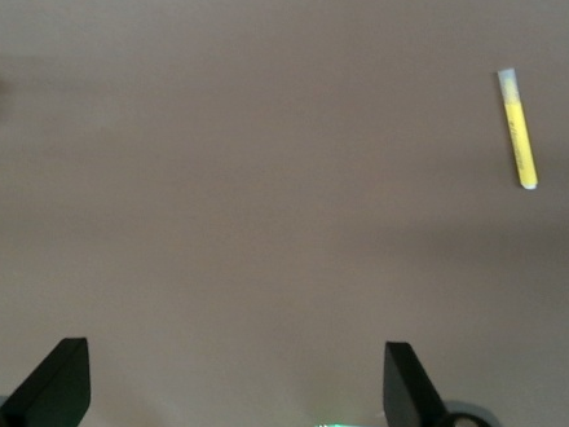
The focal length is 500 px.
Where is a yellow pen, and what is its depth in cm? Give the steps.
Position in the image: (514, 110)
Edges: (506, 70), (530, 189)
Size in pixels = sqrt((530 - 506)^2 + (189 - 70)^2) = 121 px
Actual size: about 13.2 cm
Distance from the camera = focal length * actual size / size in pixels = 500 * 13.2 / 121 = 54.5 cm
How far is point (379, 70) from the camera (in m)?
0.532
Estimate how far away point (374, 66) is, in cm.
53.1
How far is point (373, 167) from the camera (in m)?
0.561
